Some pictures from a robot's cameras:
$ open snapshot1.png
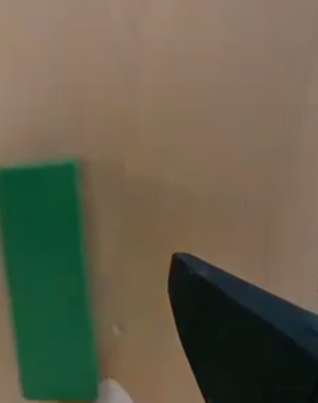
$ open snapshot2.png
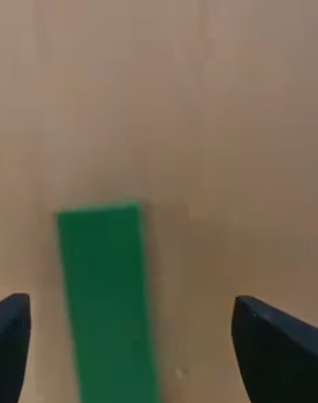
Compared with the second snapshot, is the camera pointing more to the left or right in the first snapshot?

Right.

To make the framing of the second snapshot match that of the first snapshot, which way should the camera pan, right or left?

Right.

